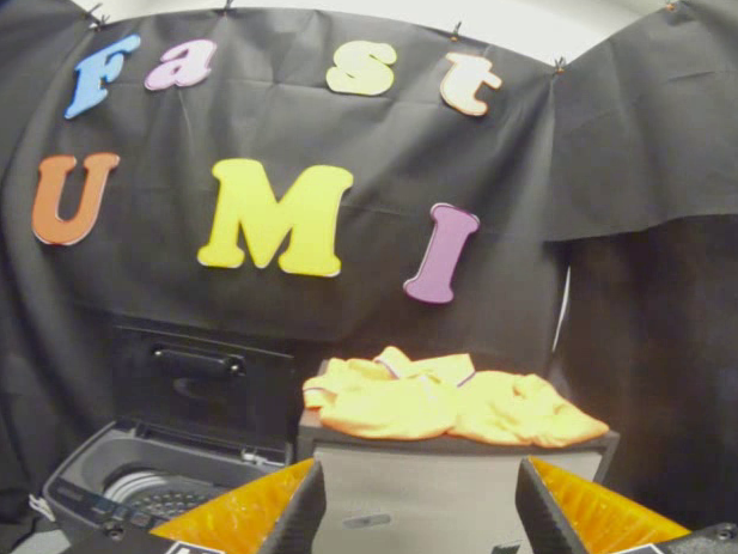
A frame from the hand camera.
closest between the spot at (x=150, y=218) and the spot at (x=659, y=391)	spot at (x=659, y=391)
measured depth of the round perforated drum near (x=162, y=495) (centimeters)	52.9
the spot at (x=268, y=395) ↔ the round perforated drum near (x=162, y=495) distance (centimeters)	33.4
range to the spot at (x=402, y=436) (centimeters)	34.3
